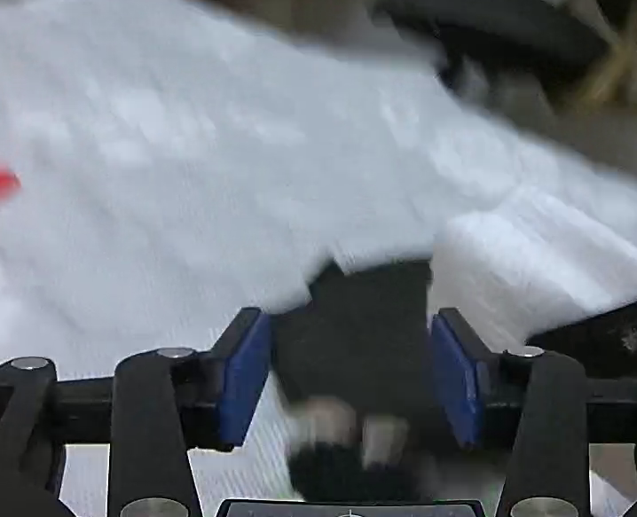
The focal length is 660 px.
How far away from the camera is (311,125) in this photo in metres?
0.51

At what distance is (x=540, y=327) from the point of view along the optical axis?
0.17 meters

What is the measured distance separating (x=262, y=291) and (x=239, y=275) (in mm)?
17

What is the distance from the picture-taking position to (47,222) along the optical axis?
0.37m

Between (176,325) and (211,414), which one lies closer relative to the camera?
(211,414)

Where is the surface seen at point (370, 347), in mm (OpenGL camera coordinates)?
(22, -38, -285)

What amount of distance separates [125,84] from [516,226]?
43.6cm

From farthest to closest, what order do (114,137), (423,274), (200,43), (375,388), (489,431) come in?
(200,43), (114,137), (423,274), (375,388), (489,431)

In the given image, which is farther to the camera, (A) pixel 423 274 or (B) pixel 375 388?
(A) pixel 423 274

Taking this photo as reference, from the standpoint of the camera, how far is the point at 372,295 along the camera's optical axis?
305mm

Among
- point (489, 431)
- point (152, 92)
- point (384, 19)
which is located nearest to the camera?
point (489, 431)

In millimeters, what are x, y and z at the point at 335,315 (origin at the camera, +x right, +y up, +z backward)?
(8, -26, -301)

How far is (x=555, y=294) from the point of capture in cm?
17.1

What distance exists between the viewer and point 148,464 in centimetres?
7.5

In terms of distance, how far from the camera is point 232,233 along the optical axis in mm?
381

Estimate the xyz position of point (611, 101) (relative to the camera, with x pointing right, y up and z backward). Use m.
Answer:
(0.449, 0.231, -0.929)

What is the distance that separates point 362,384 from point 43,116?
345 millimetres

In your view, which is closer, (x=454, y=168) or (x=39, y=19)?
(x=454, y=168)

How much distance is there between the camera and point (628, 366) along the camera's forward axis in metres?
0.14

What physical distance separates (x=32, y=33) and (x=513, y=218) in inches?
23.72

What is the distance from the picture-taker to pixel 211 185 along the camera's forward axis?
16.55 inches

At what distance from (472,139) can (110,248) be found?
0.30 meters

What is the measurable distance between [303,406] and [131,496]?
208 mm
